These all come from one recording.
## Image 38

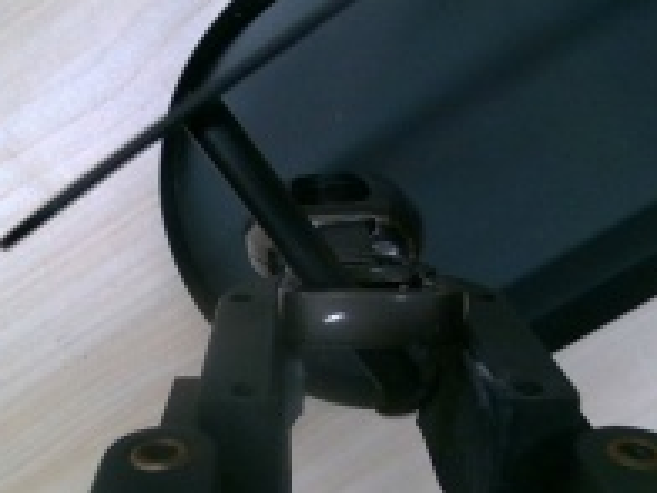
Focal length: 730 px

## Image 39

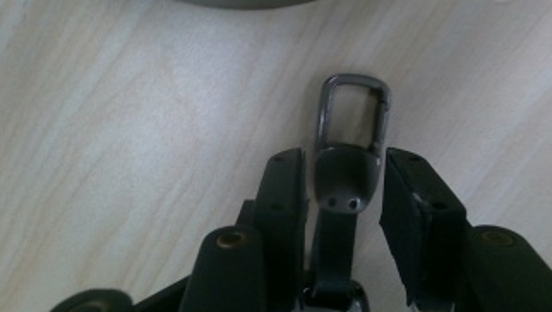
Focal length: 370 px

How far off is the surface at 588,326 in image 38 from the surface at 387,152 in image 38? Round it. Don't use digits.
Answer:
Ten centimetres.
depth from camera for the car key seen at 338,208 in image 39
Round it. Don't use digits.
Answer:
Nine centimetres.
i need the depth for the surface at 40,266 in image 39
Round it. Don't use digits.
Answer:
Thirteen centimetres.
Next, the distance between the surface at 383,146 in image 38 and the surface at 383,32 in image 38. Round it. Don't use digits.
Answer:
Four centimetres.
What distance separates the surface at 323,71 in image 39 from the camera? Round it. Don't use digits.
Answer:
Eleven centimetres.
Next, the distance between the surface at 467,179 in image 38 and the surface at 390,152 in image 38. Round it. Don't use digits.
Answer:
Three centimetres.
